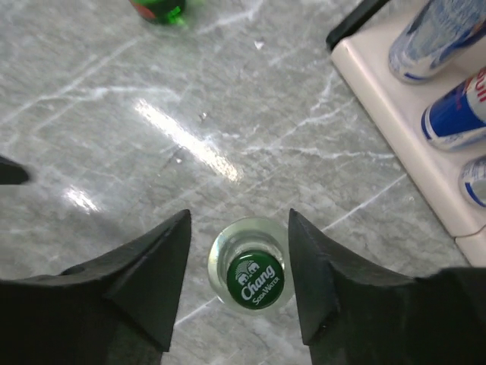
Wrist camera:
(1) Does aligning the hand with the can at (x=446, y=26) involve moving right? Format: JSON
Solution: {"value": true}
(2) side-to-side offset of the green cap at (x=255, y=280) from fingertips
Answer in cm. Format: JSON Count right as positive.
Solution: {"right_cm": 0.9}
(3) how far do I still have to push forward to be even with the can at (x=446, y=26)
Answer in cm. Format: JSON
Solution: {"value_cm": 15.9}
